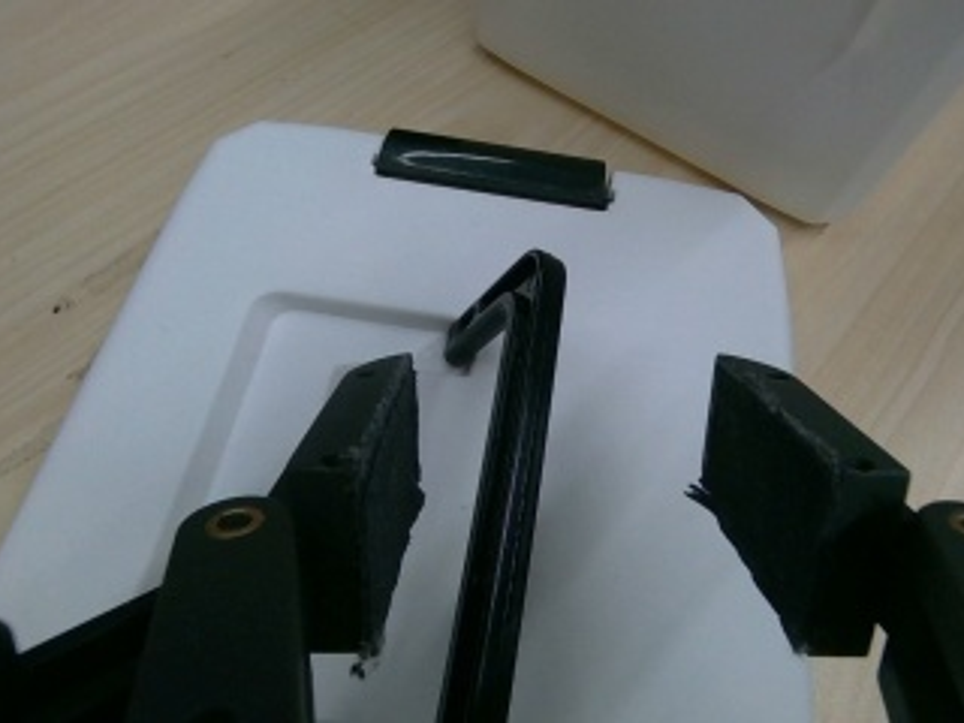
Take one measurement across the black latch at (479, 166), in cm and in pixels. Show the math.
Actual size ≈ 6.7 cm
Endpoints: (379, 150), (608, 187)
Size in pixels = sqrt((608 - 379)^2 + (187 - 150)^2) = 232 px
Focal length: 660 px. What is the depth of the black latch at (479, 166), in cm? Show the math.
Distance = focal length * actual size / size in pixels = 660 * 6.7 / 232 = 19.1 cm
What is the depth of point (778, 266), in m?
0.183
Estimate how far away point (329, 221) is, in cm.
18.2
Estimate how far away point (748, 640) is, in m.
0.141
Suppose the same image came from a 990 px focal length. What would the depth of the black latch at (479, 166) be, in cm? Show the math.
Distance = focal length * actual size / size in pixels = 990 * 6.7 / 232 = 28.6 cm
